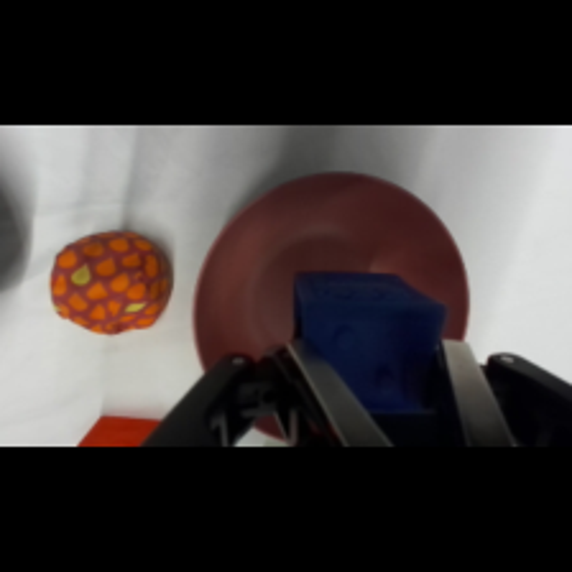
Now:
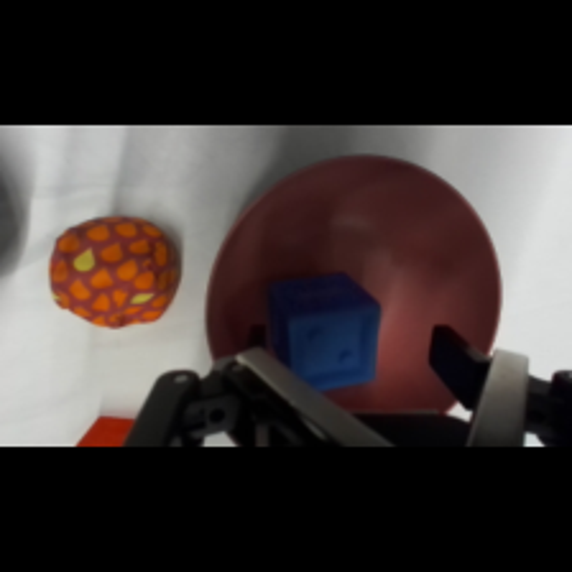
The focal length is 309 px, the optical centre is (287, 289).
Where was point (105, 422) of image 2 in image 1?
[108, 421]
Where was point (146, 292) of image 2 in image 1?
[139, 301]
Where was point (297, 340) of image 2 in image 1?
moved
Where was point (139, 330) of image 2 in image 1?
[134, 336]
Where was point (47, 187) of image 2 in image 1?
[47, 206]
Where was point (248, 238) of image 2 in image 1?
[232, 250]
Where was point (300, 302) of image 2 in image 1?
moved
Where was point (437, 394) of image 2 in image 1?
hidden
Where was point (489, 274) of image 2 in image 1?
[457, 278]
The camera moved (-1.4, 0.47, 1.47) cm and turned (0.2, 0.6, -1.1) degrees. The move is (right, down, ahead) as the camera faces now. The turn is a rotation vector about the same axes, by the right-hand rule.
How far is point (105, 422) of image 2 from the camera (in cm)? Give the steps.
Same point in image 1: (108, 421)
Lens distortion: small
With the camera's turn undone = (108, 421) rotated by (-0.2, -0.6, 1.1) degrees = (101, 420)
Parallax in x = 101 - 105 = -4 px, too small to triangulate
Depth ≈ 22.2 cm
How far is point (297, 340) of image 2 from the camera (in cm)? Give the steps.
Same point in image 1: it moved, so can't triangulate
Depth ≈ 16.9 cm
